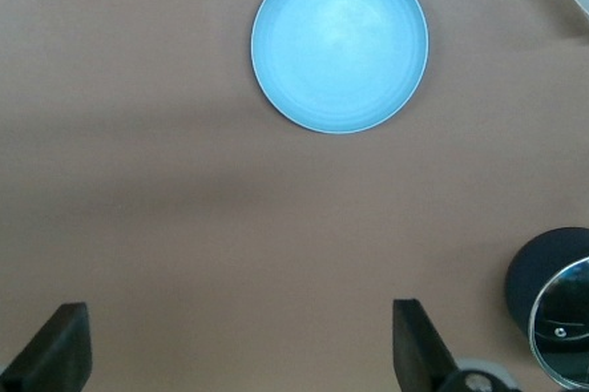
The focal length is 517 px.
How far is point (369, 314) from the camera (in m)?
0.65
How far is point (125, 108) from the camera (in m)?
0.62
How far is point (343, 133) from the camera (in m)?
0.61
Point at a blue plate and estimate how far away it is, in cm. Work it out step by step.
Position in the image: (339, 44)
Edges: (250, 44), (427, 44)
Apparent span = 427 - 250 = 177 px
Actual span ≈ 20.2 cm
Distance from the camera = focal length × actual span / apparent span = 517 × 20.2 / 177 = 59.0 cm
